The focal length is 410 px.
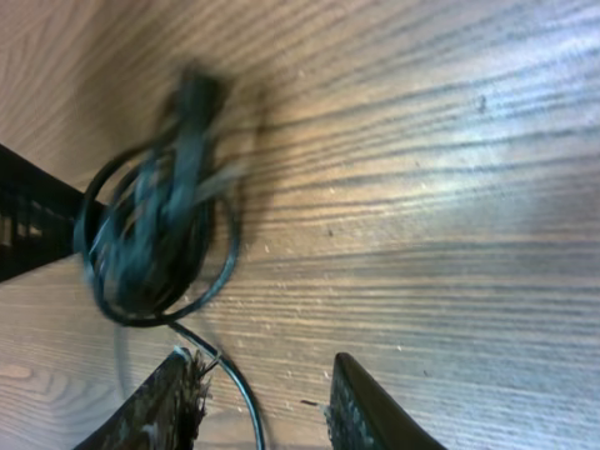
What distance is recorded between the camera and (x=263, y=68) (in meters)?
0.197

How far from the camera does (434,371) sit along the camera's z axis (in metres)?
0.177

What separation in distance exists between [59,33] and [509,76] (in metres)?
0.294

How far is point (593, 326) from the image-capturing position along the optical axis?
0.481ft

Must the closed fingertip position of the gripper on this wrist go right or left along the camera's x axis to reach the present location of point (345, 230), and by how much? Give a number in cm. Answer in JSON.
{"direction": "right", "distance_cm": 2.8}

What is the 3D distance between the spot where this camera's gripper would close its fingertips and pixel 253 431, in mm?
166

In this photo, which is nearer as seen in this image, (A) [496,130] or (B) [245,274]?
(A) [496,130]

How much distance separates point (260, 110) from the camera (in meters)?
0.202

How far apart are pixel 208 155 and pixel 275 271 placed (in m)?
0.074

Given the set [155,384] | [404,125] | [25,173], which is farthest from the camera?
[404,125]

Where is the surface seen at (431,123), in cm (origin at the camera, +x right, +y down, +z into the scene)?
(5.1, -4.0, 16.3)

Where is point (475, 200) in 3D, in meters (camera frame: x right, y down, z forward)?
(0.066, -0.009, 0.159)

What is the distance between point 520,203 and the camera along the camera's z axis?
0.498 ft

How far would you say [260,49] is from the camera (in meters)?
0.197

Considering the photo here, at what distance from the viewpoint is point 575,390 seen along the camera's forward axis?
0.152 metres

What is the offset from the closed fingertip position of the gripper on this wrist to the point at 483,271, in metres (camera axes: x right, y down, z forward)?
(0.077, -0.016, 0.067)

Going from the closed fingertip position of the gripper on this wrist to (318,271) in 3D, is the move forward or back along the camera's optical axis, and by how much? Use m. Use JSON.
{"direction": "forward", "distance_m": 0.104}

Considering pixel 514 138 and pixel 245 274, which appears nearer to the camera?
pixel 514 138

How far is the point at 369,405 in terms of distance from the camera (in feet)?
0.227

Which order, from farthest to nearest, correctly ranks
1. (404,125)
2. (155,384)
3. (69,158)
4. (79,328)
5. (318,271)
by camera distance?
(79,328) > (69,158) > (318,271) > (404,125) > (155,384)

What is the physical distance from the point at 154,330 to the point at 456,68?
0.771 feet

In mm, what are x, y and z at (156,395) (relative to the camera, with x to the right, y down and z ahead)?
(-25, 29, 68)

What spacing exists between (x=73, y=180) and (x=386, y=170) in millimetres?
242

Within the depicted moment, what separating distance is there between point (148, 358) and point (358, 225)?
18.7 cm

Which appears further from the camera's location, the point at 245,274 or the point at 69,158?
the point at 69,158

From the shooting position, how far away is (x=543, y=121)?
0.145m

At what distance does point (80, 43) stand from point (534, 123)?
0.913ft
